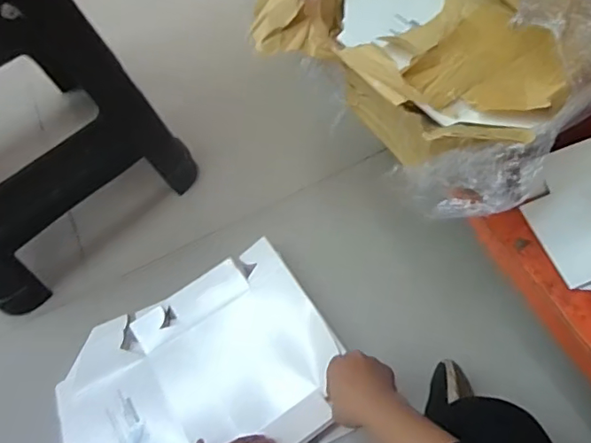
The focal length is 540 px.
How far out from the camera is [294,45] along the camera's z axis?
626 mm

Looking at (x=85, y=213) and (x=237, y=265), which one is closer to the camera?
(x=237, y=265)

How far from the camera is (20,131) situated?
1060mm

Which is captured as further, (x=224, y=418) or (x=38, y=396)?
(x=38, y=396)

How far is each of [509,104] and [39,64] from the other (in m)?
0.870

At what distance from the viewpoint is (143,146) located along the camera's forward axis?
2.757 ft

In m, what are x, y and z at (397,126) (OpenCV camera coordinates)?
(0.119, -0.110, 0.614)

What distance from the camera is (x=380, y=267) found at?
0.857m

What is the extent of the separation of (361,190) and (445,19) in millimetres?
358

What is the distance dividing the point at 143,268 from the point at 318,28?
18.29 inches

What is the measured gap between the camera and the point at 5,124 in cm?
103.6

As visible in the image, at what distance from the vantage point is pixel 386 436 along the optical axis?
0.515 metres

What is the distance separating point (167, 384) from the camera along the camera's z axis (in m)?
0.764

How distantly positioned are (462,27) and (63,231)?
672 millimetres

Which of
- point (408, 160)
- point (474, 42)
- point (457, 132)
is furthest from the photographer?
point (408, 160)

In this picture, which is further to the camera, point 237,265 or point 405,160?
point 237,265

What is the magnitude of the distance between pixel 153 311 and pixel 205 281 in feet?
0.268

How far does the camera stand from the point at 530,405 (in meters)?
0.674

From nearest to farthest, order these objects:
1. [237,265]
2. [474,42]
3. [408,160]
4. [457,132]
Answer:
[457,132] < [474,42] < [408,160] < [237,265]

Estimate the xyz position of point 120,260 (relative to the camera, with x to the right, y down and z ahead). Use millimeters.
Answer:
(-263, 58, 874)

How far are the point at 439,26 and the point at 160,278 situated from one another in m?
0.566

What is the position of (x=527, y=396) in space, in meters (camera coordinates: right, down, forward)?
(0.303, 0.227, 0.679)

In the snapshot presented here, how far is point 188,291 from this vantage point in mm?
822
